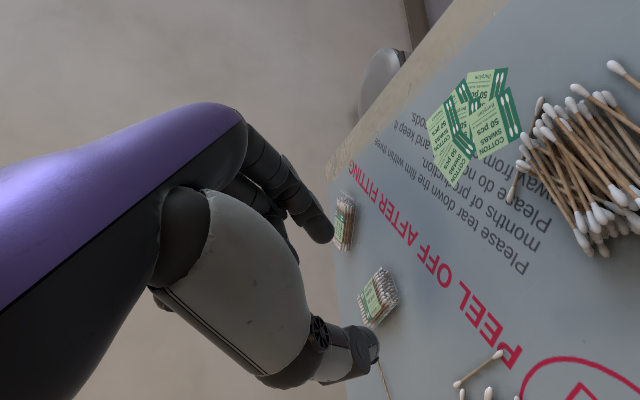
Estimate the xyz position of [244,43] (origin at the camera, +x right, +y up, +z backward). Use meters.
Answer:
(-0.238, 0.494, -1.087)

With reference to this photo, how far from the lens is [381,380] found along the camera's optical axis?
440mm

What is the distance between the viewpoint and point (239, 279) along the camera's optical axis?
0.421ft

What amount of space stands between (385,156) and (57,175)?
1.236 ft

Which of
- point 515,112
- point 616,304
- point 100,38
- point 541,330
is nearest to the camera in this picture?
point 616,304

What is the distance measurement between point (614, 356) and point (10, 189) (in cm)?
27.2

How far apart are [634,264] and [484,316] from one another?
11.8 centimetres

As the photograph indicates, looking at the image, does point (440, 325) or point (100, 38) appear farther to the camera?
point (100, 38)

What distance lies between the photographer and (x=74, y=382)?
87 millimetres

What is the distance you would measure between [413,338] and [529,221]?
0.195 meters

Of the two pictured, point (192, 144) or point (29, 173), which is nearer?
point (29, 173)

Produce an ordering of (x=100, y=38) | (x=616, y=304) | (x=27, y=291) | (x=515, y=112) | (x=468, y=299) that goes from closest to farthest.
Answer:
(x=27, y=291) → (x=616, y=304) → (x=515, y=112) → (x=468, y=299) → (x=100, y=38)

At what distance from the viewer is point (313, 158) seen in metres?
1.037

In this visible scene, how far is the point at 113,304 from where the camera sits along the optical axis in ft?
0.304

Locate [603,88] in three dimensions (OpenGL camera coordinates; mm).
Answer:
(159, 63, -193)

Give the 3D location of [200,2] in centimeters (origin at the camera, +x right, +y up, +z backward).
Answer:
(-37.6, 62.2, -108.4)

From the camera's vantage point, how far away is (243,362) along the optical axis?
0.148 m

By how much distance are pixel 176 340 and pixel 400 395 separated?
0.587 meters

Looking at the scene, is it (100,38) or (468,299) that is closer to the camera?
(468,299)

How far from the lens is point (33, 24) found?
0.911m

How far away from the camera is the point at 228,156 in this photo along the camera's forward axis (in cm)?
17.2

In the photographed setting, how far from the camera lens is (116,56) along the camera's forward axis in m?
0.952

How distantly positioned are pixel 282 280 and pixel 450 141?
0.236m
